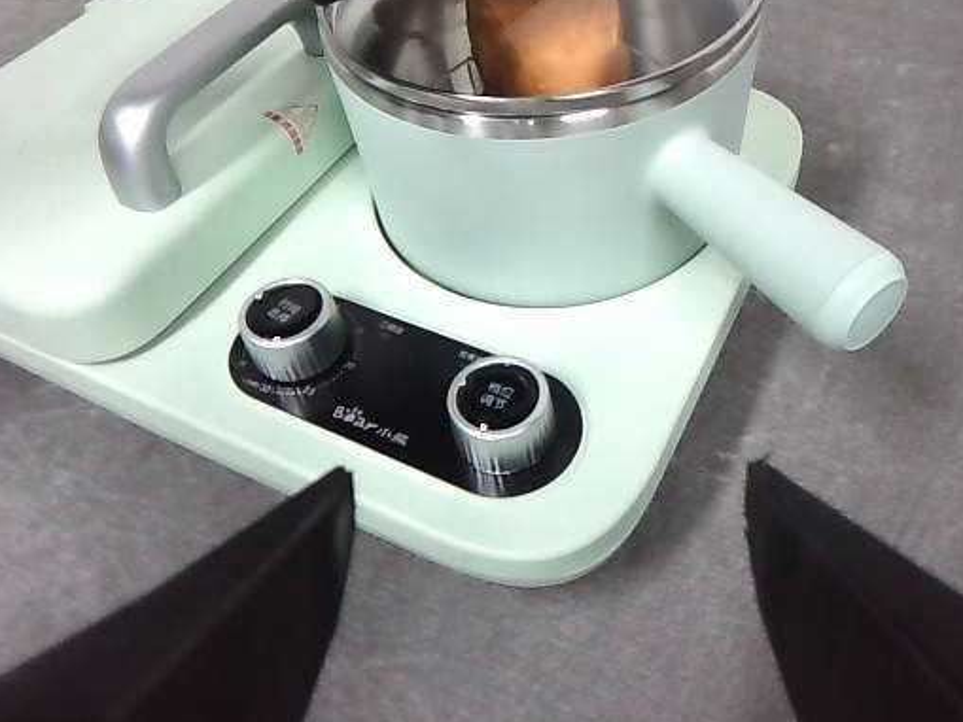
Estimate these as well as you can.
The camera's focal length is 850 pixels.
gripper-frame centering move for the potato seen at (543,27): 0.001 meters left; 0.049 meters up.
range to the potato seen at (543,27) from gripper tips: 0.213 meters.
